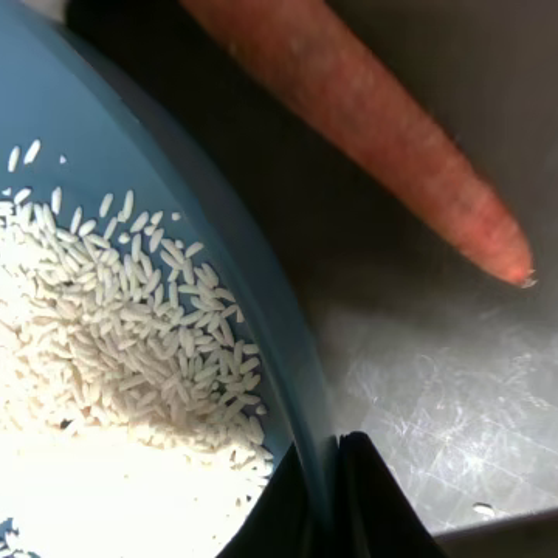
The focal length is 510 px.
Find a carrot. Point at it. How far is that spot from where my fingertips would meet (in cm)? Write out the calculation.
Where the fingertips would meet: at (321, 458), depth ≈ 9.5 cm
Carrot: at (285, 37), depth ≈ 12.5 cm
Forward = object depth - fingertip depth = 12.5 - 9.5 = 3.0 cm
Right of the fingertips ≈ -0.9 cm
Down from the fingertips ≈ -9.4 cm
Distance = √(forward² + right² + down²) = √(3.0² + (-0.9)² + (-9.4)²) = 9.9 cm
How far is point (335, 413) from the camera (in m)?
0.16
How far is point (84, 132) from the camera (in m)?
0.12
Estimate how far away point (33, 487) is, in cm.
15.2
